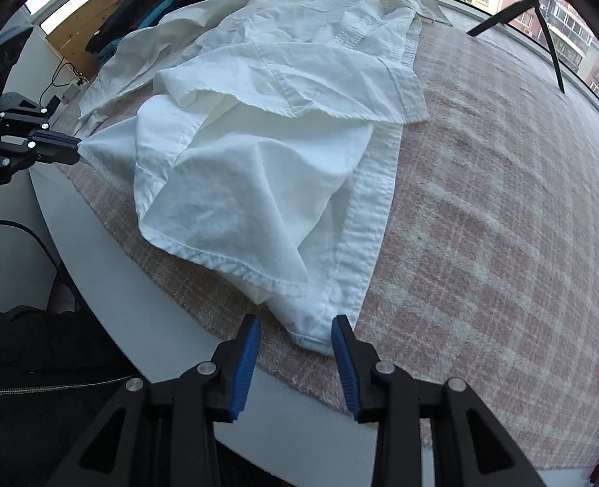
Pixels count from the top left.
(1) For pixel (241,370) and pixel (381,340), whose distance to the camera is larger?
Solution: Pixel (381,340)
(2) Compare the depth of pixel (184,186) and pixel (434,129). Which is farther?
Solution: Pixel (434,129)
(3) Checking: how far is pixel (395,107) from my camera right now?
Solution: 165 mm
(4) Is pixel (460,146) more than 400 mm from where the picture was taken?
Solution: Nope
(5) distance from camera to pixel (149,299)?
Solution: 159 mm
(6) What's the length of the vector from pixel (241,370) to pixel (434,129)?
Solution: 212 mm
